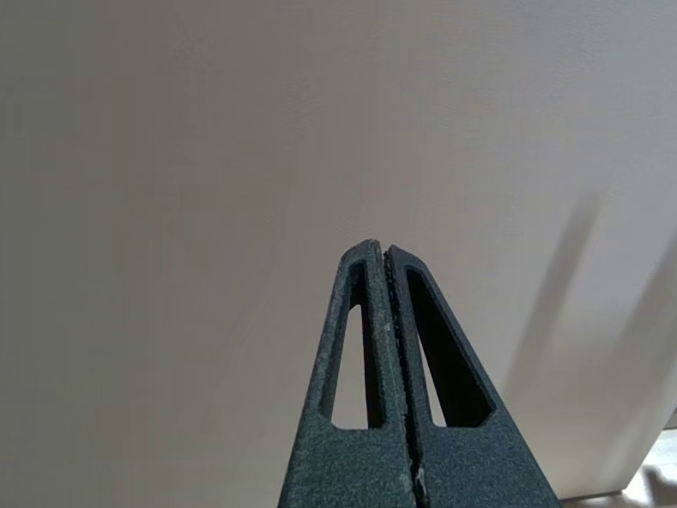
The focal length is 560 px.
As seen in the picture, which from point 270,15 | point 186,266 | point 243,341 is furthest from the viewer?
point 243,341

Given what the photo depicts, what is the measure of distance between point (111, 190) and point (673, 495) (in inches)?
35.94

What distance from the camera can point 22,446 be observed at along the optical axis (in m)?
0.59

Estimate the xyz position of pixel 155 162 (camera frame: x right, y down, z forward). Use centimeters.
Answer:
(-13.5, -6.7, 41.6)

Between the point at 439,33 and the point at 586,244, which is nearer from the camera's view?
the point at 439,33

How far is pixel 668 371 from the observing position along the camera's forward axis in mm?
675

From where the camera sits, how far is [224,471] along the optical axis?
26.31 inches

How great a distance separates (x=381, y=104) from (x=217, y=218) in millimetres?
156

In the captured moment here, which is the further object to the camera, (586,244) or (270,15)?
(586,244)

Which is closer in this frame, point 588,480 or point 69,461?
point 69,461

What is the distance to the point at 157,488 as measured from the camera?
674mm

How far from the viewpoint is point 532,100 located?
429 millimetres

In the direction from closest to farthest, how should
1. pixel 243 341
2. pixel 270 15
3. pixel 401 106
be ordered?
pixel 270 15
pixel 401 106
pixel 243 341

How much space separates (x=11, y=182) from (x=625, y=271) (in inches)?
21.64

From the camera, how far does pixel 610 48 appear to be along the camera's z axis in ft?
1.35

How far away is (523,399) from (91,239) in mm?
507

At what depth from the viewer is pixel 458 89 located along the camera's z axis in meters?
0.41

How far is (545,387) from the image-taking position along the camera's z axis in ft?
2.15

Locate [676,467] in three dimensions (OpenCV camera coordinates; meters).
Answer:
(0.544, 0.344, 0.884)

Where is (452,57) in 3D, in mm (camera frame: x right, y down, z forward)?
(80, -137, 400)

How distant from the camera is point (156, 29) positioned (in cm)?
36.2

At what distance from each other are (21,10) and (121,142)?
9.7 centimetres

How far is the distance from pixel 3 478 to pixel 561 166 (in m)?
0.68
